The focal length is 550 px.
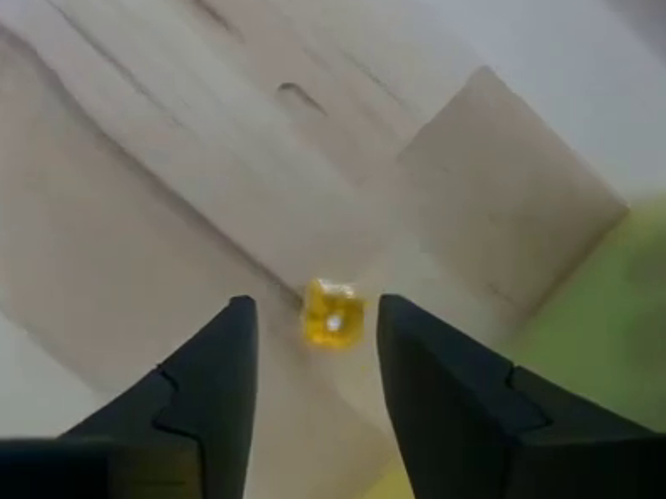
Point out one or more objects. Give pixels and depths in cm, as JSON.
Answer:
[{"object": "tiny yellow die", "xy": [331, 314], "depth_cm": 14.4}]

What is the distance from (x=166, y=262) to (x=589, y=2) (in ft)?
0.40

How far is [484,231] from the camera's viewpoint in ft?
0.48

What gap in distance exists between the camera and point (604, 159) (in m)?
0.15

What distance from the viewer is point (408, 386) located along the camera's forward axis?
9.0 centimetres

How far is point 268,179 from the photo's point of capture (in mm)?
138

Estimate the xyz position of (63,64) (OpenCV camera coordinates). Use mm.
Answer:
(-66, -45, 127)

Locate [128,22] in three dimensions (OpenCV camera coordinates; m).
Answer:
(-0.049, -0.055, 0.127)

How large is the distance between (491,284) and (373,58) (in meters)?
0.07

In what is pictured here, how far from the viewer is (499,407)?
0.07 m

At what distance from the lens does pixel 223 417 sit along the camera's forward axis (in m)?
0.07

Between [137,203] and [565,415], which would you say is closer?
[565,415]

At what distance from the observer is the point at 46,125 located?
0.13m

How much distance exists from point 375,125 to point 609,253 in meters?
0.07

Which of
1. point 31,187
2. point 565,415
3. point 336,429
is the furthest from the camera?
point 336,429

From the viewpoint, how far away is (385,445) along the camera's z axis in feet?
0.51

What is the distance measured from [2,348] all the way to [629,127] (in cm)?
17.2

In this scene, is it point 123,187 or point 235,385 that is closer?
point 235,385
